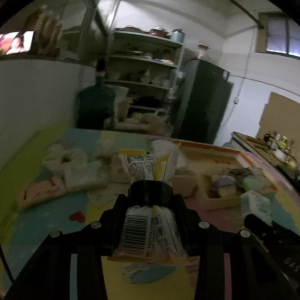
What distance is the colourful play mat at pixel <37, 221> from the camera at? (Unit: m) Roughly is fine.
0.14 meters.
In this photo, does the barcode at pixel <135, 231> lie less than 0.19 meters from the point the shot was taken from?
Yes.
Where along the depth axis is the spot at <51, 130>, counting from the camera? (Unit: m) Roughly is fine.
0.41 meters.
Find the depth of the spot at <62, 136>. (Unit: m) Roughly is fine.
0.39 meters.
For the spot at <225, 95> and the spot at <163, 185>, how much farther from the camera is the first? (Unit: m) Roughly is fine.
1.73 meters.
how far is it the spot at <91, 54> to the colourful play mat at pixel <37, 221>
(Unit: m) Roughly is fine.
1.69 meters.
